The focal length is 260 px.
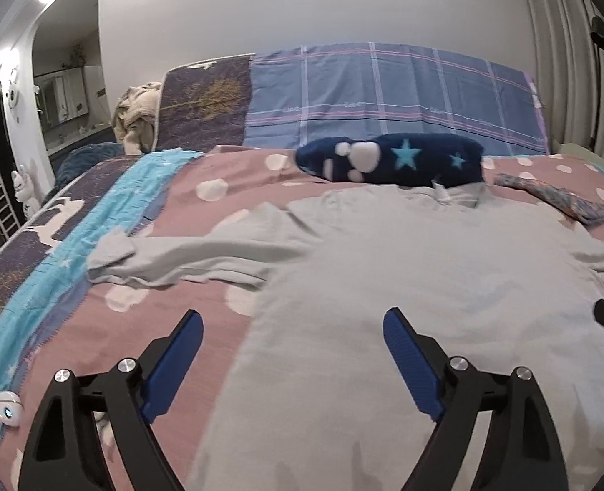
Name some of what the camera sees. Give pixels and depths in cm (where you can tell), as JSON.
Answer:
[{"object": "pink dotted bedsheet", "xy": [139, 335], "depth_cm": 22.0}, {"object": "blue blanket", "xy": [56, 264]}, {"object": "pale grey long-sleeved shirt", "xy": [423, 289], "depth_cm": 22.0}]

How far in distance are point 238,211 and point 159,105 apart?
38.92 inches

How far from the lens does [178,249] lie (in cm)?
31.2

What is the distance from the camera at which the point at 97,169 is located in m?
0.590

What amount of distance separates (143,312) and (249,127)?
885 mm

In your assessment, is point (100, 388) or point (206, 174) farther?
point (206, 174)

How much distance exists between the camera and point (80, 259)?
0.317 metres

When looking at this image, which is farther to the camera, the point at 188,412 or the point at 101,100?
the point at 101,100

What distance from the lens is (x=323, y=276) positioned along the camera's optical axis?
0.247 metres

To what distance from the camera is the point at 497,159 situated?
2.306 feet

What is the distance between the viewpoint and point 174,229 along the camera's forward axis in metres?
0.412

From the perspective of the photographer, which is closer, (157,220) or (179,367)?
(179,367)

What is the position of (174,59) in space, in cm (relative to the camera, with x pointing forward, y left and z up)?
(99.9, 68.4, 100.8)

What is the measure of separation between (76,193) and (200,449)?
724 mm

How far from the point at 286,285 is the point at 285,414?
122mm

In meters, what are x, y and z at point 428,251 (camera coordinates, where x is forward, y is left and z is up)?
(0.264, -0.142, -0.007)

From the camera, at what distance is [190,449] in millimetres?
123

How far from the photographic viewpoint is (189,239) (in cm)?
32.1
